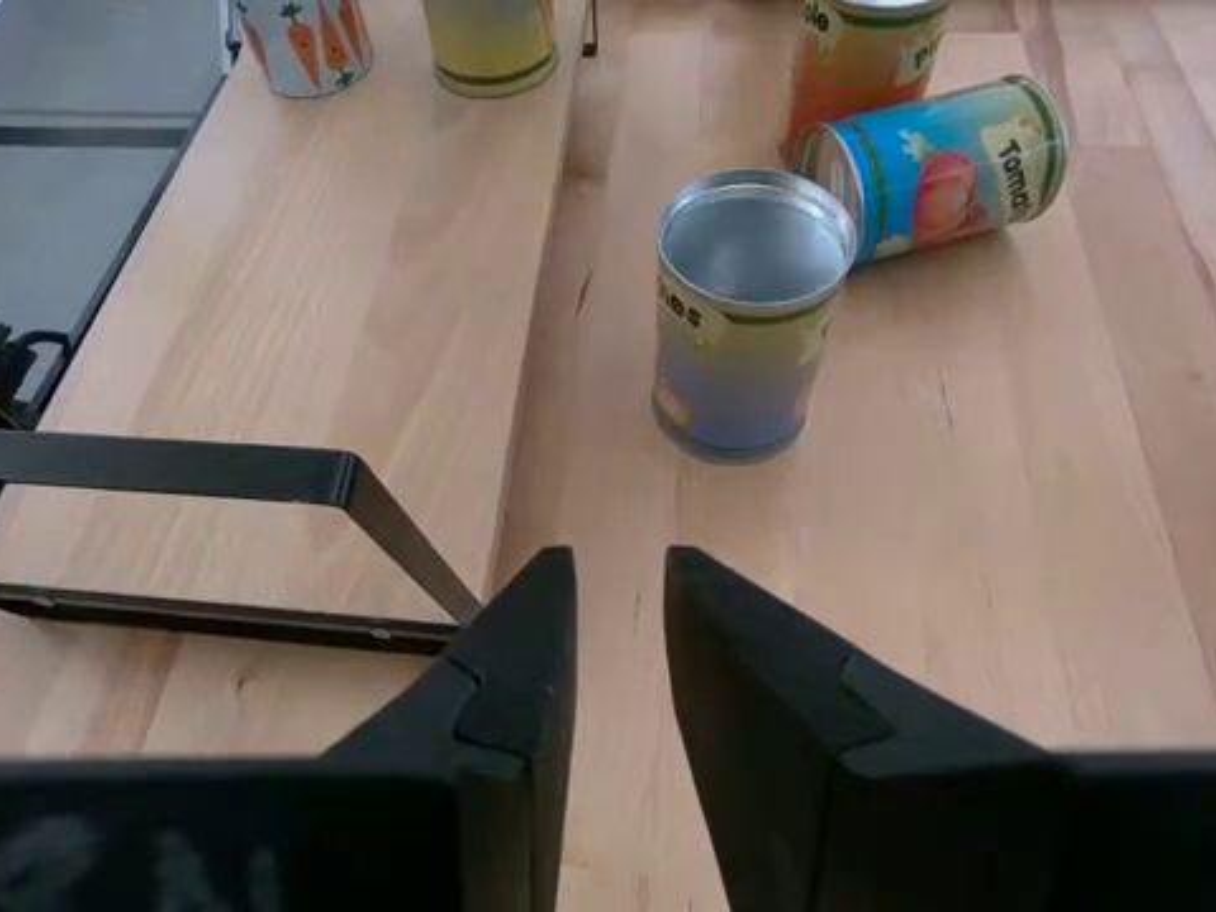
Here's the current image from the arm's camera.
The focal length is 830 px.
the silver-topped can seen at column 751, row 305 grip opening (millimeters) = 60
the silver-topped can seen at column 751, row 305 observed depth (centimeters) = 26.7
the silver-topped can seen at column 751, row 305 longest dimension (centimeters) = 11.2
